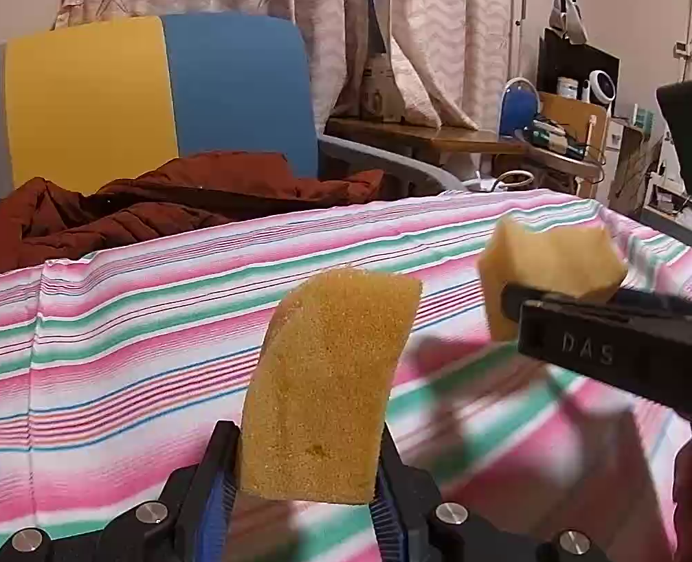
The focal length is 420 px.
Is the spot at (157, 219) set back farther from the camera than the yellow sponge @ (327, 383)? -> yes
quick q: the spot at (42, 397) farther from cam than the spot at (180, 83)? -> no
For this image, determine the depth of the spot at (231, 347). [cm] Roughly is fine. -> 24 centimeters
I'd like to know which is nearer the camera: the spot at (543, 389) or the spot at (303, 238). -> the spot at (543, 389)
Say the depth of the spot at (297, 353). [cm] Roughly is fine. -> 10 centimeters
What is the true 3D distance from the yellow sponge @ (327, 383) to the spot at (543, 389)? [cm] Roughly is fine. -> 19 centimeters
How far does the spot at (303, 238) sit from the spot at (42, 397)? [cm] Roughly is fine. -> 28 centimeters
